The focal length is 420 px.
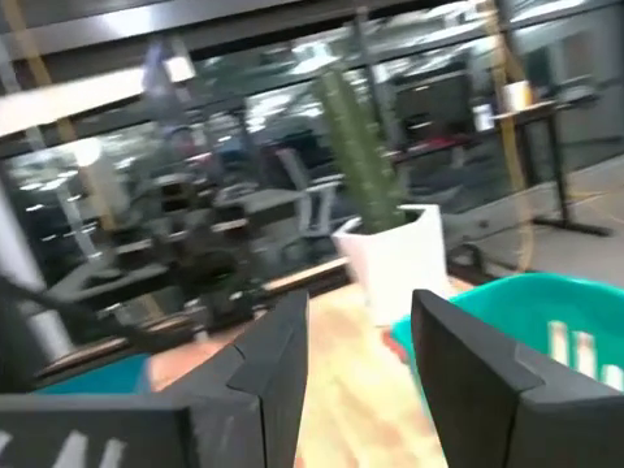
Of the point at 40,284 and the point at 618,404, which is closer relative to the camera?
the point at 618,404

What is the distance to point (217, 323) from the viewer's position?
73.7 cm

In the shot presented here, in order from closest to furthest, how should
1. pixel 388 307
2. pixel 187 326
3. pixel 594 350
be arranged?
pixel 594 350
pixel 388 307
pixel 187 326

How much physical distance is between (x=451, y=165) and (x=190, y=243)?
3592 millimetres

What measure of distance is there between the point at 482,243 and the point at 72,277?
3.09 meters

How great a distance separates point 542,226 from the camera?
3.53 meters

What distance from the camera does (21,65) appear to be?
3.27 m

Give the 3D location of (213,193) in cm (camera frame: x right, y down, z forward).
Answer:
(-14.4, -6.1, 62.8)

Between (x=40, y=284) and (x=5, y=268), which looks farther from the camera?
(x=40, y=284)

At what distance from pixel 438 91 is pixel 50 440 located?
2674 mm

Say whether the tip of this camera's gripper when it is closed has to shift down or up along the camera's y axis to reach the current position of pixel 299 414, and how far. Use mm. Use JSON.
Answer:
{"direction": "down", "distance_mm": 20}

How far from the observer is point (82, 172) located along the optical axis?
11.553ft

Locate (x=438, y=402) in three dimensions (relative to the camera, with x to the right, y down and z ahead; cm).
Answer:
(2.6, 3.5, 8.6)

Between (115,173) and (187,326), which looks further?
(115,173)

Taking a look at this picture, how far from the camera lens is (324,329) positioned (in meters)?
0.64

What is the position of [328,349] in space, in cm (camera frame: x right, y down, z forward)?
(2.3, 15.7, 57.2)

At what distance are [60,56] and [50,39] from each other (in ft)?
0.52

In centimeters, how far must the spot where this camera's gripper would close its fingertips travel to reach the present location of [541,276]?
32.7

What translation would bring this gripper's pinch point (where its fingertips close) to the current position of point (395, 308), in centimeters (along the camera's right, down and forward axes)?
(10.2, 8.4, 46.5)

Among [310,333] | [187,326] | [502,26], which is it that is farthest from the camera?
[502,26]

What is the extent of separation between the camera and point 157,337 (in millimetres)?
732

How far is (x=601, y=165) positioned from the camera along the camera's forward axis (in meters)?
4.66

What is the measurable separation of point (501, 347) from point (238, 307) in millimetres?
712

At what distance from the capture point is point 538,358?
6.8 cm

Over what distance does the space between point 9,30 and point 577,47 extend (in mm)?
5016

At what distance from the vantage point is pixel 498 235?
362.6 centimetres

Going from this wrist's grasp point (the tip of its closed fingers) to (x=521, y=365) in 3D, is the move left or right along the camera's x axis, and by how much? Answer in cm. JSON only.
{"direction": "right", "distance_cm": 1.9}
